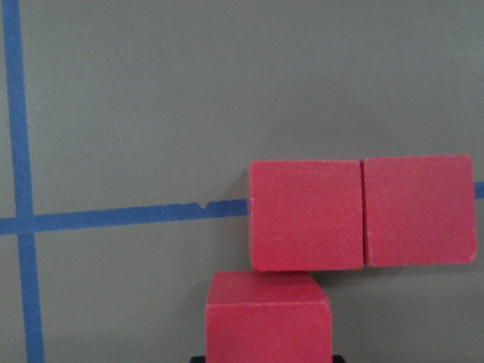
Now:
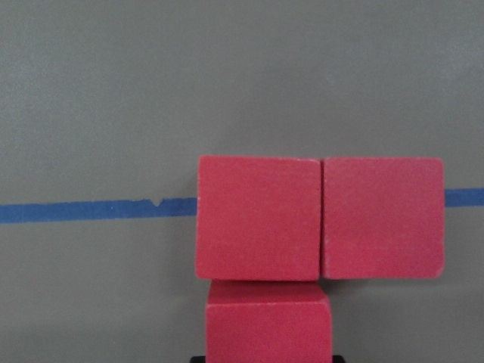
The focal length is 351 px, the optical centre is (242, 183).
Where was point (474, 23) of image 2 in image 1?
out of view
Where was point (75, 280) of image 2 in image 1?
[132, 279]
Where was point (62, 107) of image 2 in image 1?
[114, 122]
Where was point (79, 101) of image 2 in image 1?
[130, 116]
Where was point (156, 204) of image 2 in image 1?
[203, 207]
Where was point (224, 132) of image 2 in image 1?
[262, 138]
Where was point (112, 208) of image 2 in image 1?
[163, 212]
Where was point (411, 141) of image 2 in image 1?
[436, 139]
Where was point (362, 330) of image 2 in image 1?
[398, 317]
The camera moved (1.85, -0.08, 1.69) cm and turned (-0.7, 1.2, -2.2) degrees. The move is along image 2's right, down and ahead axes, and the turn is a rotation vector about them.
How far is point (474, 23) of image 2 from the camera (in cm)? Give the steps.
Match in image 1: out of view, so can't triangulate
Depth by eye: about 20.1 cm
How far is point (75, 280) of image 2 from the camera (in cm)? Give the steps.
Match in image 1: (132, 279)
Lens distortion: small
With the camera's turn undone = (132, 279) rotated by (0.7, -1.2, 2.2) degrees = (121, 271)
Shift in x = 121 - 75 = 46 px
Pixels from centre = 121 - 242 = -121 px
Depth = (focal length * move right - pixels from centre * move ahead) / shift = (351 * 1.85 - (-121) * 1.69) / 46 = (649.35 - (-204.49)) / 46 = 853.84 / 46 = 18.6 cm
